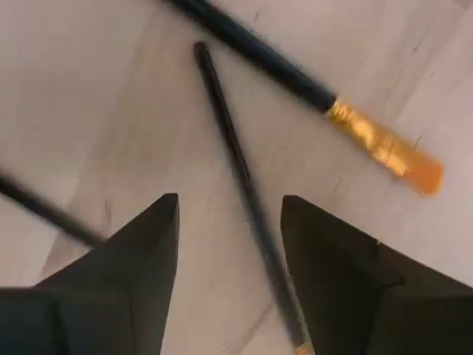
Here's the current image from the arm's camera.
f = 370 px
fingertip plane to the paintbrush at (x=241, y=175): 2.4 cm
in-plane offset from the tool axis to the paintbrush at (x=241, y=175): Right by 0.3 cm / up by 0.7 cm
